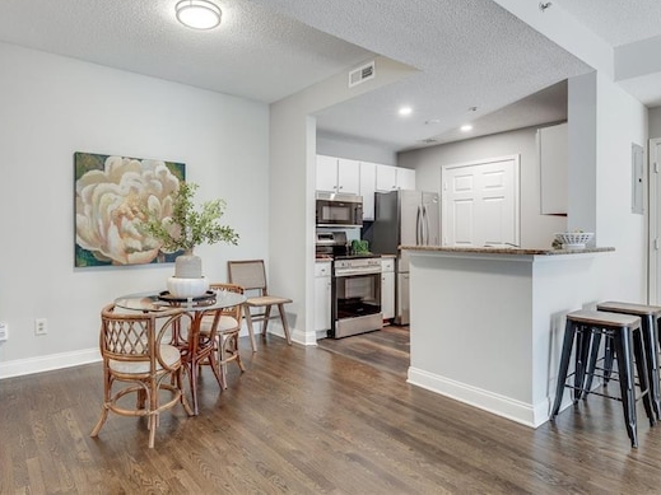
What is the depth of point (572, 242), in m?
2.889
